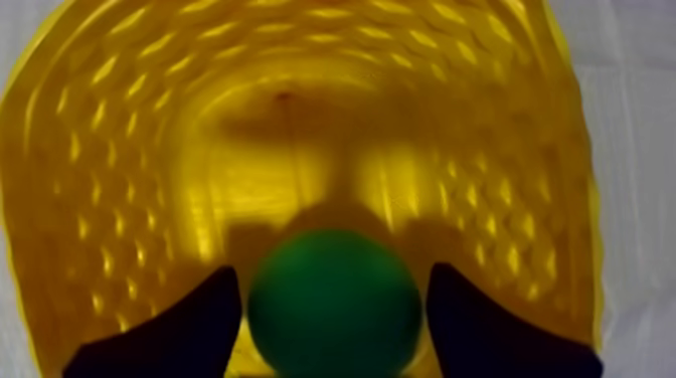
Which sits closer to the camera, the yellow basket at (x=151, y=151) or the green pear at (x=333, y=303), in this frame? Reply in plain English.
Answer:
That's the green pear.
Compare the depth of the spot at pixel (x=47, y=211) and the spot at pixel (x=551, y=281). Which is farther? Reply in plain English.
Answer:
The farther one is the spot at pixel (x=551, y=281).
Let me know the depth of the spot at pixel (x=595, y=190). Measure in centimetres. Reply in plain English.
Answer:
Somewhere near 10.4 cm.
Less than 13 cm from the camera: is that where the spot at pixel (x=362, y=74) is? (yes/no)
Answer:
no
Who's closer to the camera, the spot at pixel (x=229, y=23) or the spot at pixel (x=174, y=143)? Reply in plain English.
Answer:
It's the spot at pixel (x=229, y=23).
how far away is the spot at pixel (x=232, y=45) from the camera in this shot
Measure in centimetres. Reply in plain English.
Answer:
It's about 15.9 cm away.
what is distance between the spot at pixel (x=229, y=23) and the yellow basket at (x=151, y=151)
Measure in centimetres. Reply in plain English.
Answer:
Close to 6.9 cm.
